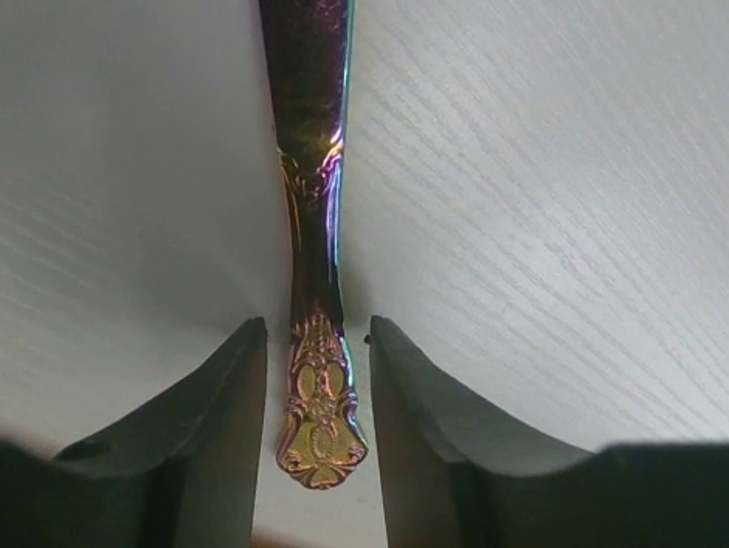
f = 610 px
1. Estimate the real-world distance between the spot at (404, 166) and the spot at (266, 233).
~3.4 centimetres.
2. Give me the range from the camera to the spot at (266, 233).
~13.4 centimetres.
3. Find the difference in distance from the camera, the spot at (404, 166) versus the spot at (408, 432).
~5.0 centimetres.
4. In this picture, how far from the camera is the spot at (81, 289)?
~13.3 centimetres.
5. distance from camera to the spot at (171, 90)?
~11.3 centimetres.
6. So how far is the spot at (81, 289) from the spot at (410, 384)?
~8.0 centimetres.
